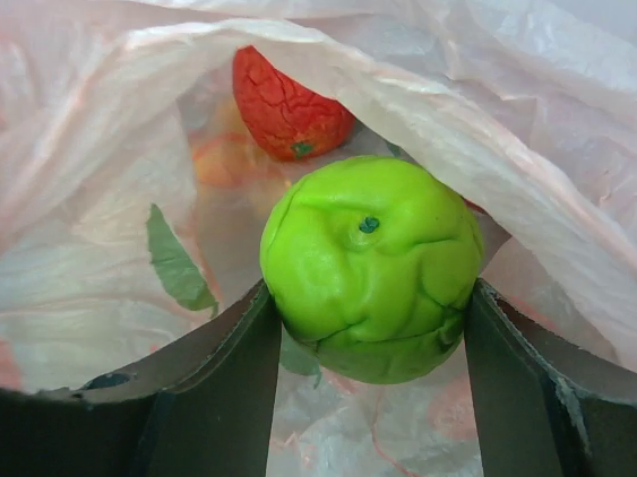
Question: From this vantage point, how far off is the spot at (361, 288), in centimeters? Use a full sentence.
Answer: The spot at (361, 288) has a depth from the camera of 11.4 centimeters.

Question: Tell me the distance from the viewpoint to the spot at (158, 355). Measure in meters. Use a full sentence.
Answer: The spot at (158, 355) lies at roughly 0.093 meters from the camera.

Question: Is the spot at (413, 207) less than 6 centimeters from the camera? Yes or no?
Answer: No.

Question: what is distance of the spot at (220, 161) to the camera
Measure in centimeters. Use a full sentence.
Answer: The distance from the camera to the spot at (220, 161) is 25.9 centimeters.

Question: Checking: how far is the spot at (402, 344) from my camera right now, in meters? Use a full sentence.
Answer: Looking through the camera, the spot at (402, 344) is about 0.120 meters away.

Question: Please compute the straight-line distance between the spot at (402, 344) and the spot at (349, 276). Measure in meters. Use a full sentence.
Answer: The estimated distance from the spot at (349, 276) to the spot at (402, 344) is 0.023 meters.

